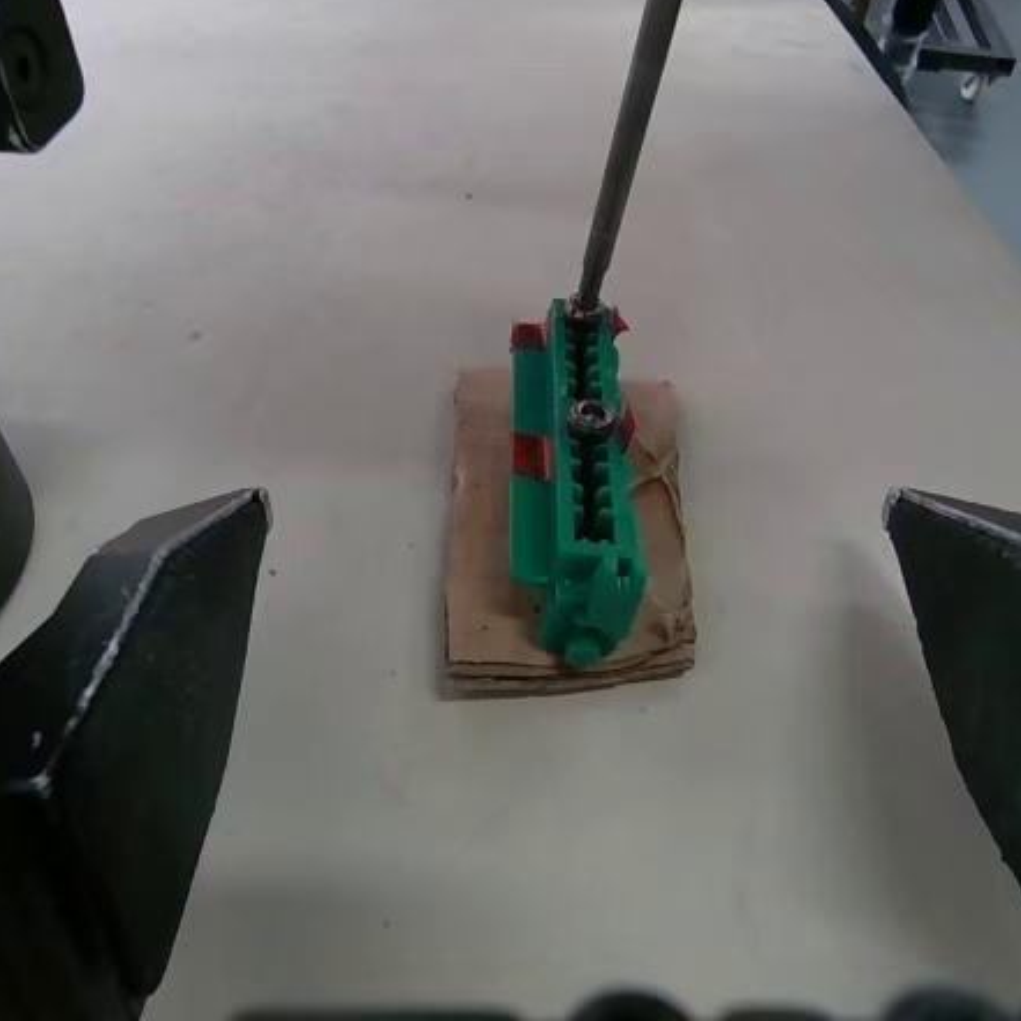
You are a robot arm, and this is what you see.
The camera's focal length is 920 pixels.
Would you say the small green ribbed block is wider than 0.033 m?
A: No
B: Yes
A

